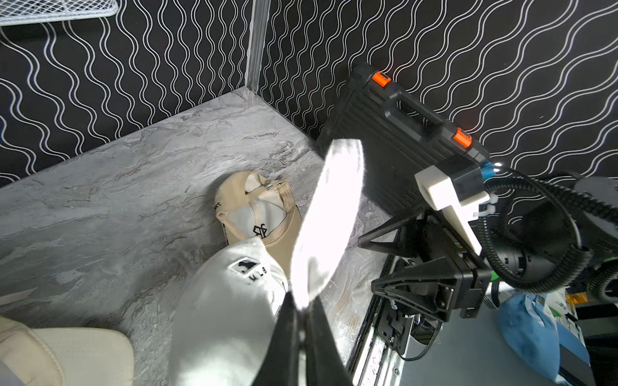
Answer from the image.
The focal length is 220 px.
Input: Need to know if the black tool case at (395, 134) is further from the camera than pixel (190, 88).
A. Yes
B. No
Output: B. No
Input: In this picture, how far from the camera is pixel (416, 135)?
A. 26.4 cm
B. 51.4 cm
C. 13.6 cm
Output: B. 51.4 cm
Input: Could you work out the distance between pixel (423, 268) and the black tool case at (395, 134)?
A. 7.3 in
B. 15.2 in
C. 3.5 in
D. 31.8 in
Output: B. 15.2 in
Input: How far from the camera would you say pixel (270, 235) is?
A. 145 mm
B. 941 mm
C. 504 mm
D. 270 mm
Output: C. 504 mm
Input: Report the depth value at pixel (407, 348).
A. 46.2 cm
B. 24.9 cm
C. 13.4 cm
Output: A. 46.2 cm
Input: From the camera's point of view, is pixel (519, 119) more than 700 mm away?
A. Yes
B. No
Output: B. No
